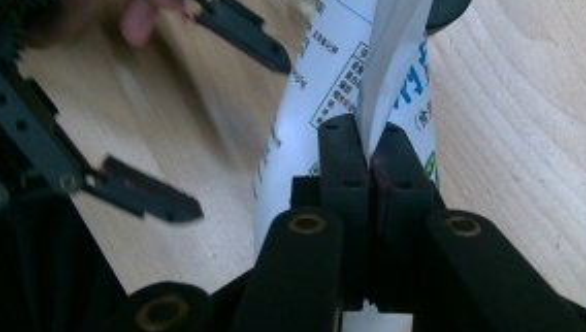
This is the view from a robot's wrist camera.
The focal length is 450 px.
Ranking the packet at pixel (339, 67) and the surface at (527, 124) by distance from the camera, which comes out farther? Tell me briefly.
Looks like the surface at (527, 124).
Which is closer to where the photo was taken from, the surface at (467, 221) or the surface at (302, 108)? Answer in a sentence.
The surface at (467, 221) is in front.
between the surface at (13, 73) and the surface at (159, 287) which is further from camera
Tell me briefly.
the surface at (13, 73)
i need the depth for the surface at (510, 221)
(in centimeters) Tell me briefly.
23.4 cm or so.
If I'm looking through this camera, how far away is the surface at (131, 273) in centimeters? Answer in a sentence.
That's 25.3 cm.
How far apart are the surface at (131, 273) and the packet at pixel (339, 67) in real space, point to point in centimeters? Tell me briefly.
About 19.2 cm, straight-line.
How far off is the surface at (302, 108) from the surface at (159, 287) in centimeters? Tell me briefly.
approx 6.7 cm
